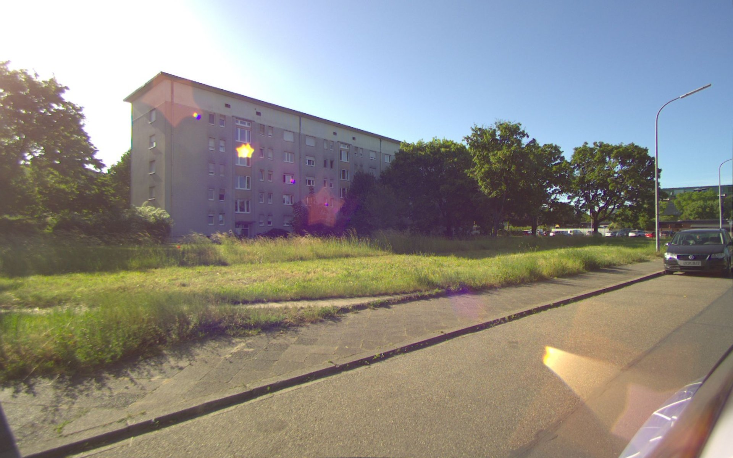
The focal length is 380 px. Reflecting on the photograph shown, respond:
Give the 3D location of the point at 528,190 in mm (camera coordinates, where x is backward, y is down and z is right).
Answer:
(-36021, -3160, 15895)

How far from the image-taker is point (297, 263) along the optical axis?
12918 millimetres

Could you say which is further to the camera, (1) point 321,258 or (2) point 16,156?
(2) point 16,156

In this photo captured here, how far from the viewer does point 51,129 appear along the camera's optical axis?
28847 millimetres

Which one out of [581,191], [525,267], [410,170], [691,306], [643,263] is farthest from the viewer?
[581,191]

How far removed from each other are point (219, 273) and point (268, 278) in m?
1.50

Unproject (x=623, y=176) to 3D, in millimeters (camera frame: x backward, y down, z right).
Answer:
(-49993, -6053, 34584)

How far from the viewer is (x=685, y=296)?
332 inches

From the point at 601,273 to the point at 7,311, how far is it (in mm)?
14899

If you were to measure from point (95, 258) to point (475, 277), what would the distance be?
10936mm

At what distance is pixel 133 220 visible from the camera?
1303 inches

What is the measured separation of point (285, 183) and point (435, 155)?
19.4 m

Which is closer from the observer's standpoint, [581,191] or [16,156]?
[16,156]

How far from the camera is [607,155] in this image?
5156 cm

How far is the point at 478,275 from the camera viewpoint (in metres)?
9.63

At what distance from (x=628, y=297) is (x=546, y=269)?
3.34 meters

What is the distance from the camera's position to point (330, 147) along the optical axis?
177 feet

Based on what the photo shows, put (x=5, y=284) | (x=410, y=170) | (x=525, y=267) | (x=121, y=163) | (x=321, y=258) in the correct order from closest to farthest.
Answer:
1. (x=5, y=284)
2. (x=525, y=267)
3. (x=321, y=258)
4. (x=410, y=170)
5. (x=121, y=163)

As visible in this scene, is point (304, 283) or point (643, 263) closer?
point (304, 283)

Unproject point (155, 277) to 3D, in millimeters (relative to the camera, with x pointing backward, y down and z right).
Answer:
(-8790, 1186, -4771)

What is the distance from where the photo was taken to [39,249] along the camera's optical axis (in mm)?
12404

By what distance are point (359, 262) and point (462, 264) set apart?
11.3ft

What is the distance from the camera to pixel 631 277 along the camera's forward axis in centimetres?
1177
